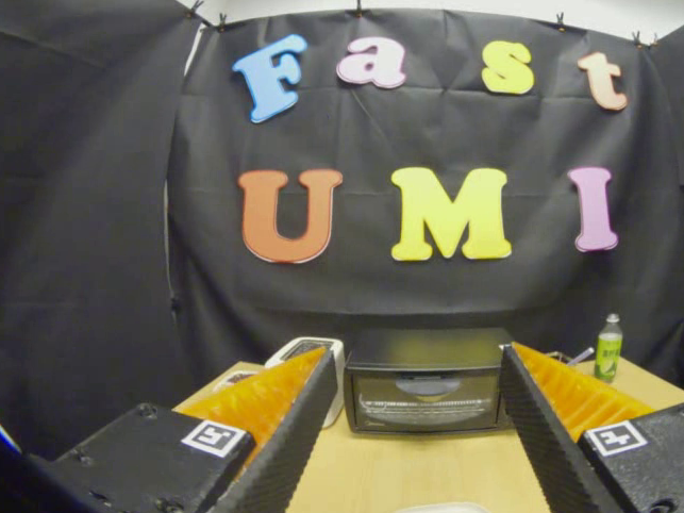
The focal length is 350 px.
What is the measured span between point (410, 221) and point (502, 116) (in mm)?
494

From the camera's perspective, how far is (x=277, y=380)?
4.98 inches

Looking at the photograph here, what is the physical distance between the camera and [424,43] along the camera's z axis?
950 millimetres

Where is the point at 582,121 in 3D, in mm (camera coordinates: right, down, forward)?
(775, -510, 863)

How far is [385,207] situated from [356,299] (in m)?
0.314

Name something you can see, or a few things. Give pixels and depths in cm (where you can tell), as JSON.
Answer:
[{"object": "small green bottle", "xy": [606, 349], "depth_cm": 60.3}, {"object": "white appliance", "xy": [336, 366]}, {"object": "oven", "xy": [427, 382], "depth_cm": 53.1}, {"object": "table", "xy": [414, 480], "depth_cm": 44.8}]

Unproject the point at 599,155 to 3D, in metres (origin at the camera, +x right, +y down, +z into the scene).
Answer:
(0.821, -0.369, 0.855)

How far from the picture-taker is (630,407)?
70 millimetres

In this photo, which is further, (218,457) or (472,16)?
(472,16)

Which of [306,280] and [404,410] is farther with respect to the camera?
[306,280]

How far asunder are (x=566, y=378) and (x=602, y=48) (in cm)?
150.9

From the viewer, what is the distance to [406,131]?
3.205 feet

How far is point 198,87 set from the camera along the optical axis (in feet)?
3.412

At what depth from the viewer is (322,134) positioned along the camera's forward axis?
40.03 inches

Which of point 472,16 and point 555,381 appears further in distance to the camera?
point 472,16

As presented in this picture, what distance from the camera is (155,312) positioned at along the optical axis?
3.184ft

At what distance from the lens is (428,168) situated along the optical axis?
976 millimetres

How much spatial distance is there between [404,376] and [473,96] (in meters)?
0.954
